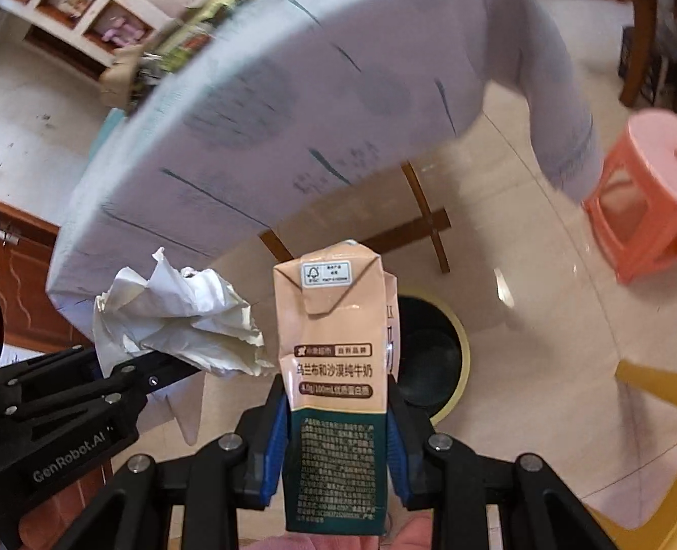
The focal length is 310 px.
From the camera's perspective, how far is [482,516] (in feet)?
0.14

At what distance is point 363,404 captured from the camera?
93 millimetres

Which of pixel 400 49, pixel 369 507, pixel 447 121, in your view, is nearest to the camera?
pixel 369 507

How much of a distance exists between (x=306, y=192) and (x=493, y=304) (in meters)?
0.55

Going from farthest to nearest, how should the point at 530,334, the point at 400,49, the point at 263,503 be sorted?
the point at 530,334 > the point at 400,49 > the point at 263,503

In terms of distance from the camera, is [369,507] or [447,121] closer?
[369,507]

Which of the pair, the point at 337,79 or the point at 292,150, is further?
the point at 292,150

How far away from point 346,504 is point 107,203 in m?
0.31

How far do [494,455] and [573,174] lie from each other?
1.961 feet

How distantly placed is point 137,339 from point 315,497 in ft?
0.34

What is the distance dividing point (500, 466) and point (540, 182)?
2.753 ft

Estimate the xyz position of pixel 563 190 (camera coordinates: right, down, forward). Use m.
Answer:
(0.218, -0.087, 0.236)

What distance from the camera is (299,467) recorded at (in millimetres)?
88

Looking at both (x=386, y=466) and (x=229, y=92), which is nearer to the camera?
(x=386, y=466)

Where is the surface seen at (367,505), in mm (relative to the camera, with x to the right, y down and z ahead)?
(10, 75, 81)

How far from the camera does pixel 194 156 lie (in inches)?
8.61

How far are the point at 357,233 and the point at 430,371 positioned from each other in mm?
438

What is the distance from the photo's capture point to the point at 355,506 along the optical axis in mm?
81

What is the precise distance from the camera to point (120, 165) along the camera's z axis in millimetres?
232

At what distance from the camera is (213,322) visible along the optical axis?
11.7cm

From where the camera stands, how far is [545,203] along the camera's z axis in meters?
0.65

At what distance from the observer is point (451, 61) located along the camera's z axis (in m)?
0.17

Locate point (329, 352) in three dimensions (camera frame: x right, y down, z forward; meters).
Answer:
(-0.003, 0.025, 0.099)
